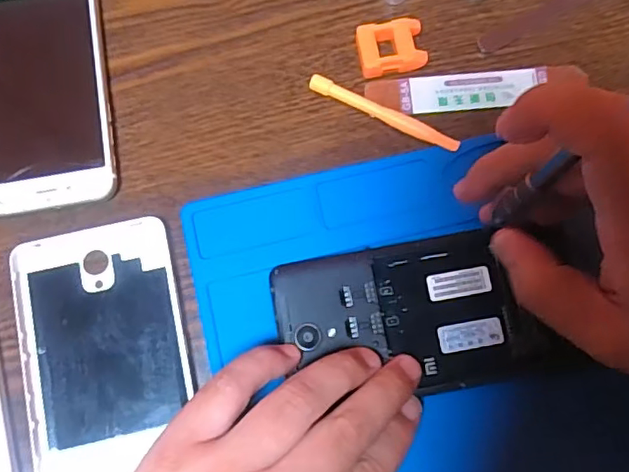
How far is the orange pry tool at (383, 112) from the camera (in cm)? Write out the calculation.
Opposite edges: (309, 79), (458, 148)
Real size parallel to the image plane ≈ 8.6 cm
Size in the image = √((458 - 309)² + (148 - 79)²) = 164 px
Focal length ≈ 560 px
Depth = focal length · real size / size in the image = 560 · 8.6 / 164 = 29.4 cm
